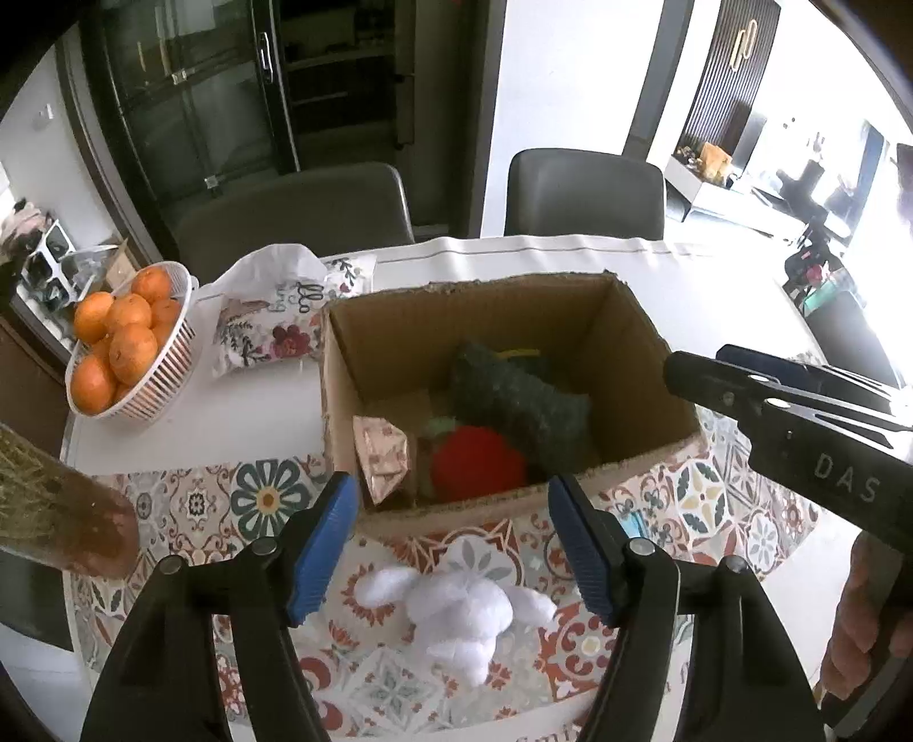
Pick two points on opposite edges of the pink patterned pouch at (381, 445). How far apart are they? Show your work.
Actual size ~ 5.9 cm
Edge pixels: (376, 417), (391, 493)
Apparent size = sqrt((391 - 376)**2 + (493 - 417)**2) = 77 px
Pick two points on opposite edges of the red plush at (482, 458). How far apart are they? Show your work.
Actual size ~ 7.3 cm
Edge pixels: (430, 469), (518, 452)
Apparent size = sqrt((518 - 430)**2 + (469 - 452)**2) = 90 px
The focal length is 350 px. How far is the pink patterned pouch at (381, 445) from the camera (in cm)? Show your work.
Distance = focal length * actual size / apparent size = 350 * 5.9 / 77 = 26.8 cm
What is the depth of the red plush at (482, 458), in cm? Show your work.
Distance = focal length * actual size / apparent size = 350 * 7.3 / 90 = 28.4 cm
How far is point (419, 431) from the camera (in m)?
0.331
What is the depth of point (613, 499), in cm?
31.5
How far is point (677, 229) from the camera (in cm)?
184.9
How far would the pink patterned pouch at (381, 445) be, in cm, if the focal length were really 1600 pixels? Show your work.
Distance = focal length * actual size / apparent size = 1600 * 5.9 / 77 = 122.6 cm
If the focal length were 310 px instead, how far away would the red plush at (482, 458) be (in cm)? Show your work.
Distance = focal length * actual size / apparent size = 310 * 7.3 / 90 = 25.1 cm
